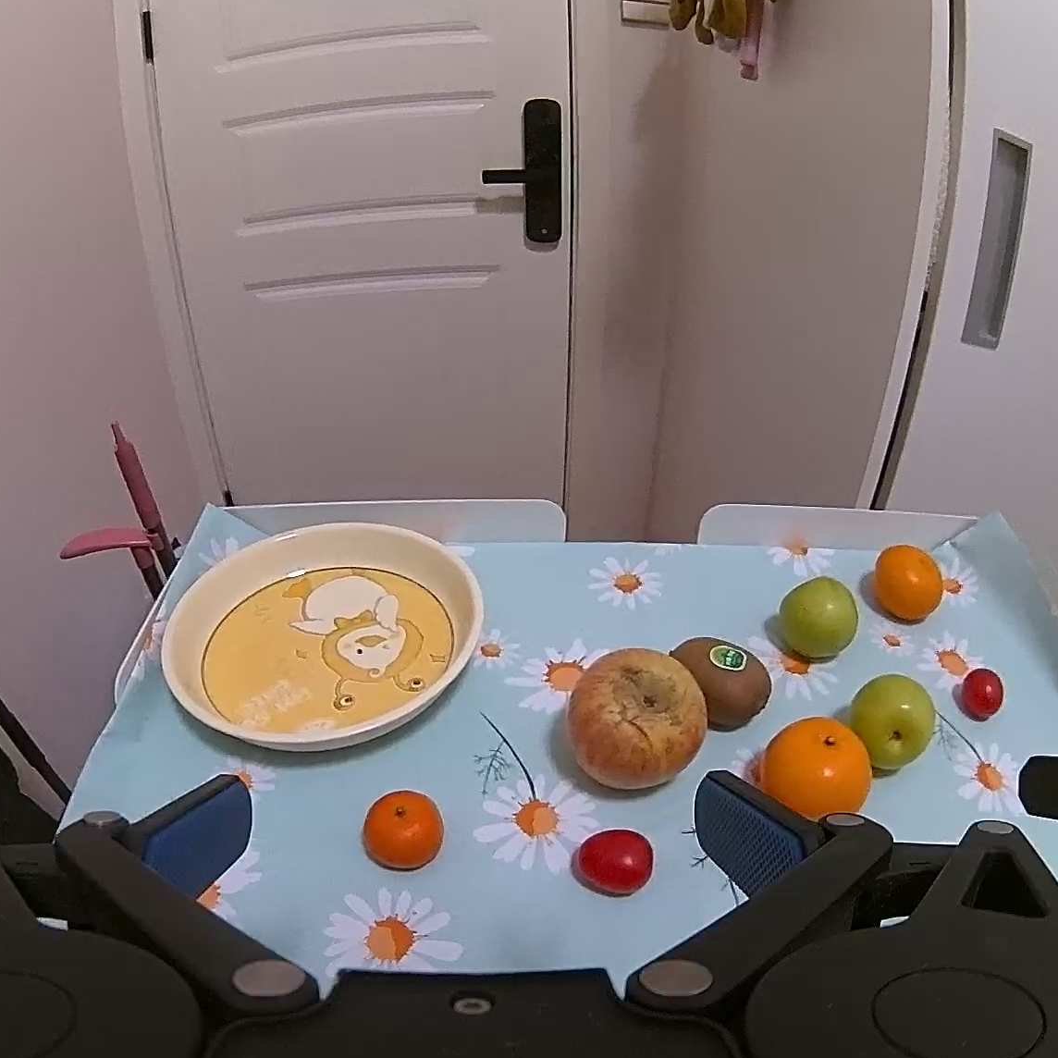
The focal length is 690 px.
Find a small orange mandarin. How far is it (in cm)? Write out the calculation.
Position in the image: (401, 830)
Opposite edges: (362, 830), (444, 830)
Size in pixels = 444 - 362 = 82 px
Actual size ~ 3.9 cm
Depth = focal length * actual size / size in pixels = 690 * 3.9 / 82 = 32.8 cm
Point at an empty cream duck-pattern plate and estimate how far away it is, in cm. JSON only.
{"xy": [187, 621], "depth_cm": 42.5}
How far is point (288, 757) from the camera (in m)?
0.376
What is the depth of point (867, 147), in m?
0.423
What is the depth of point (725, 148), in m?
0.762
